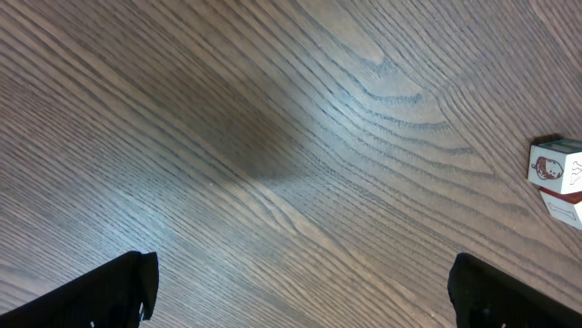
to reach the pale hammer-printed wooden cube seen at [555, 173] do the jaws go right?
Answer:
Yes
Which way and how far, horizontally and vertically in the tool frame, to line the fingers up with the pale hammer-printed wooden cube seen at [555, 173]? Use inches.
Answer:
Right 7 in / down 1 in
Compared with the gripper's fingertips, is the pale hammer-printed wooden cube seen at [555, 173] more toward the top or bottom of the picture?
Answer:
Top
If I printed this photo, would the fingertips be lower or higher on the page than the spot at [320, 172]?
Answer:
Lower
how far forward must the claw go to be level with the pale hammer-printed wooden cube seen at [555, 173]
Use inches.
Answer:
5 in
